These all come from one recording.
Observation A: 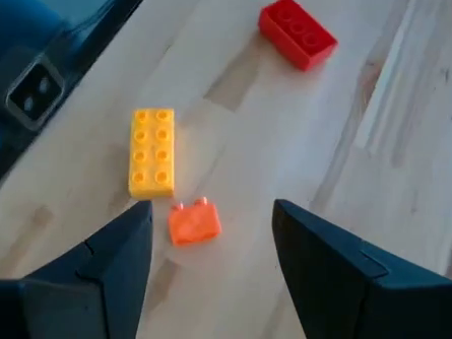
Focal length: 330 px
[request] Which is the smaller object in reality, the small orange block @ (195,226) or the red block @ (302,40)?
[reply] the small orange block
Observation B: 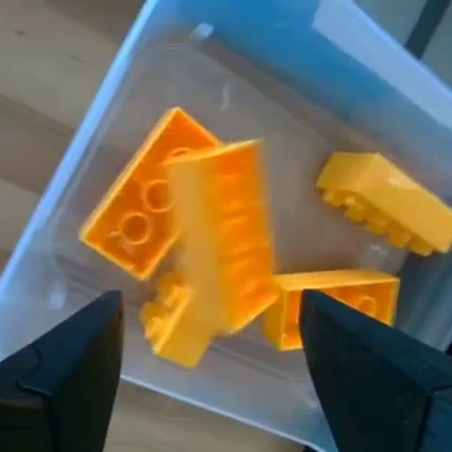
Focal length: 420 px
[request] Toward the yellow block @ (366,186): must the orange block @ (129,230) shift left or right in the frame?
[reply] right
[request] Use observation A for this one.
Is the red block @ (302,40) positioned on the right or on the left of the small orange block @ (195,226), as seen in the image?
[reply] right
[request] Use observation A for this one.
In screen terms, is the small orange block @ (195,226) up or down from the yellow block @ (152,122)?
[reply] down
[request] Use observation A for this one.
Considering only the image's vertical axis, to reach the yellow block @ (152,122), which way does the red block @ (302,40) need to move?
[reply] down
